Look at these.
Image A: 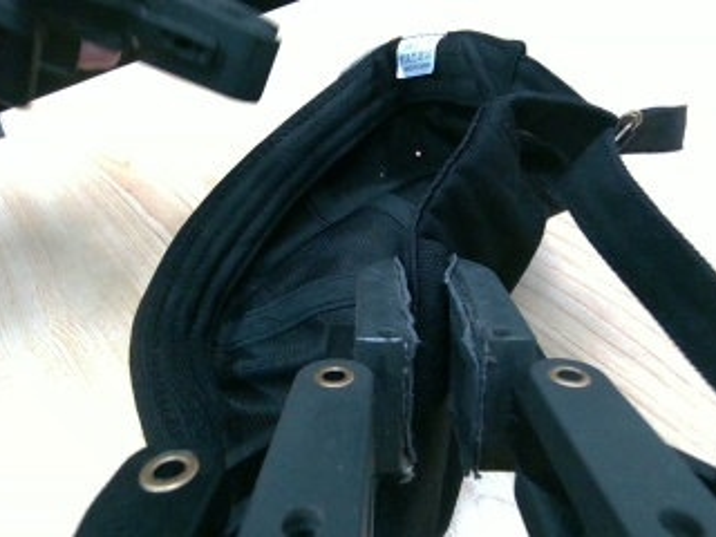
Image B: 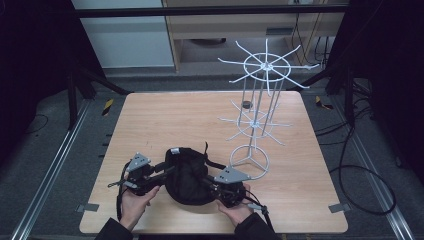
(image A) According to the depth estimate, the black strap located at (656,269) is 3.9 inches from the camera.
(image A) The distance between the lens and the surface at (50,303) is 8.8 inches.
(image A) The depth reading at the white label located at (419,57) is 7.9 inches.
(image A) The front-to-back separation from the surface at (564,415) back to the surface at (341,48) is 12.5 inches.
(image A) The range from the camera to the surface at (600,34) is 13.8 inches.
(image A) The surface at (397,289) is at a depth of 3.8 inches.
